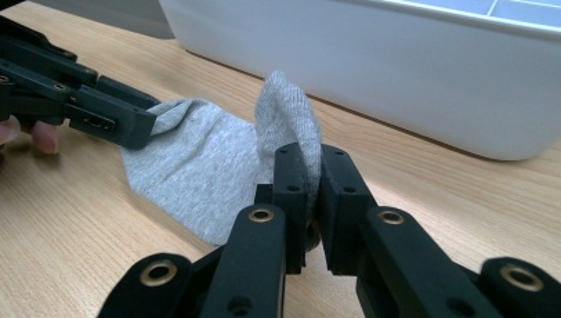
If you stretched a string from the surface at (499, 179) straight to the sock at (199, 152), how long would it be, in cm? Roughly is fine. 17 centimeters.
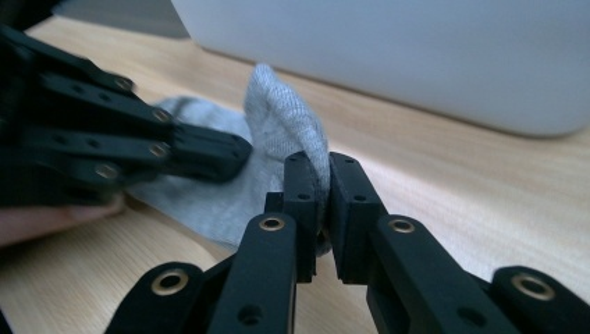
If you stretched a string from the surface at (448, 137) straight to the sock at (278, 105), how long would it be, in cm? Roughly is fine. 10 centimeters.
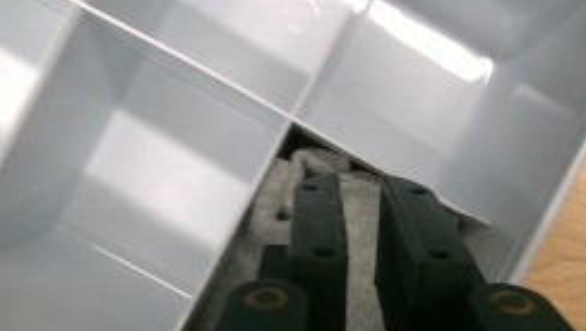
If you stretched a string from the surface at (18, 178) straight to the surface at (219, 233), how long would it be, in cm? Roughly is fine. 7 centimeters.
